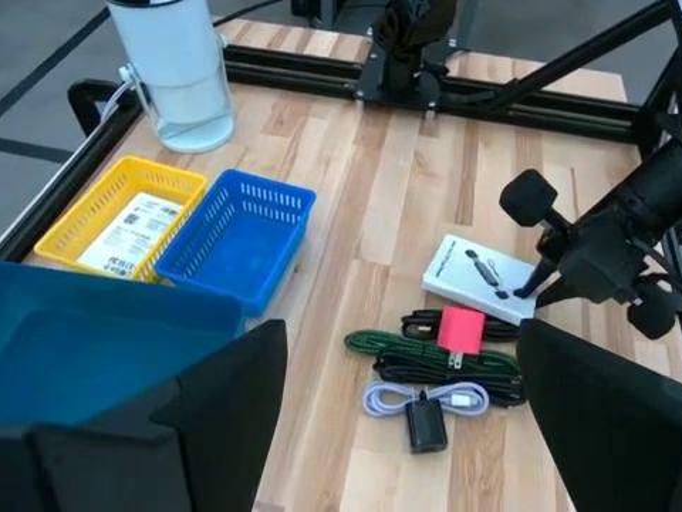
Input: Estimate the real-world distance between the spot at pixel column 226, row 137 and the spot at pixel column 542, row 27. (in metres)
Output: 2.459 m
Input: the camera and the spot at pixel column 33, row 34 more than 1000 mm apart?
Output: yep
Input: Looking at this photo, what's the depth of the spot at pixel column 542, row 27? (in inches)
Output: 96.8 in
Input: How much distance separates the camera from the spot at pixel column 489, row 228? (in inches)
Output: 21.9 in
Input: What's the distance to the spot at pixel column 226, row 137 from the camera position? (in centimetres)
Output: 64.8 cm
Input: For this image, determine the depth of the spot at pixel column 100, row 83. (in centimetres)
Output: 65.6 cm
